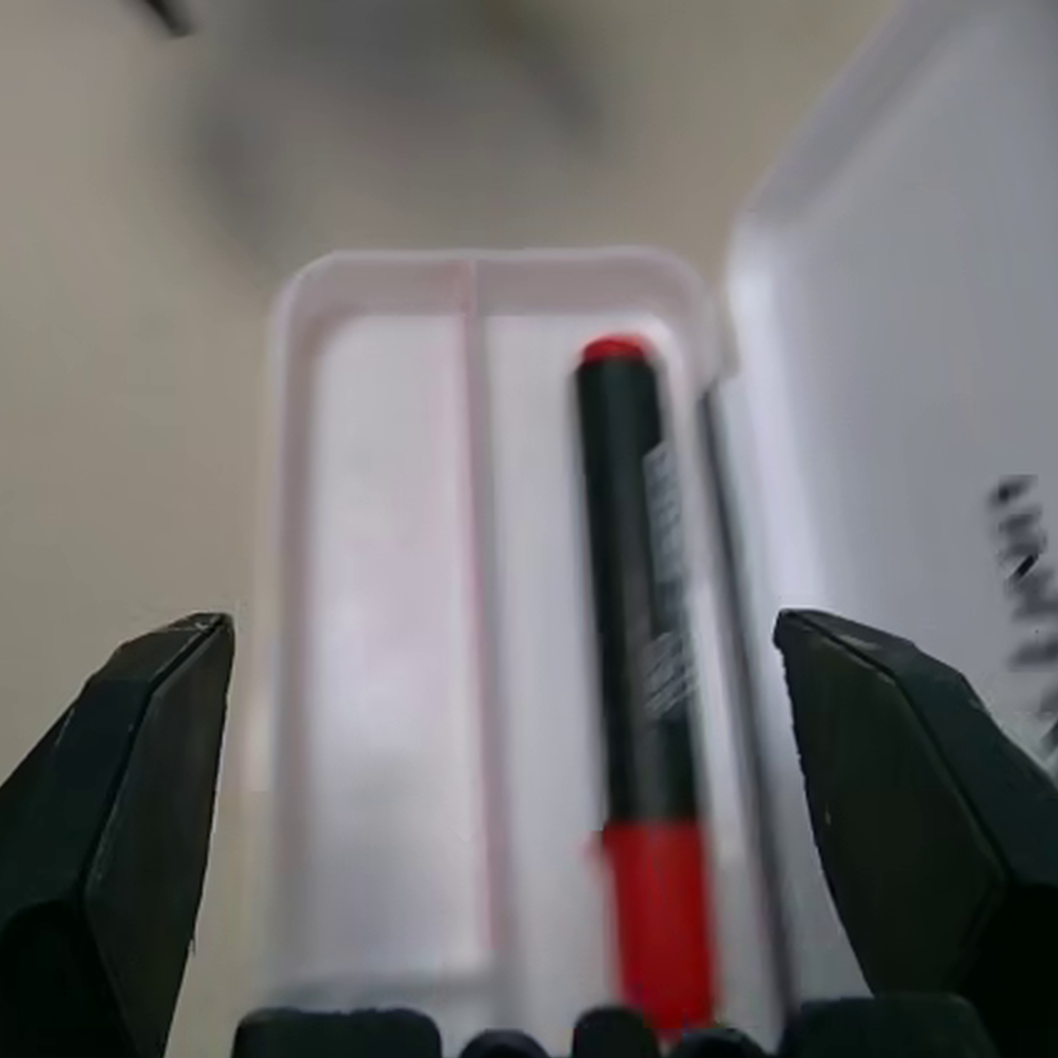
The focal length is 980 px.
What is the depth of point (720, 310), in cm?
20.0
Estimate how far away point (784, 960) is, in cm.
15.1
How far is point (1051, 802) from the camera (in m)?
0.081
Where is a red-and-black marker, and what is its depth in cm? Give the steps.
Position in the image: (646, 621)
Edge pixels: (614, 338), (668, 1028)
Apparent size = sqrt((668 - 614)**2 + (1028 - 338)**2) = 692 px
True size ~ 12.1 cm
Distance from the camera = focal length * true size / apparent size = 980 * 12.1 / 692 = 17.1 cm
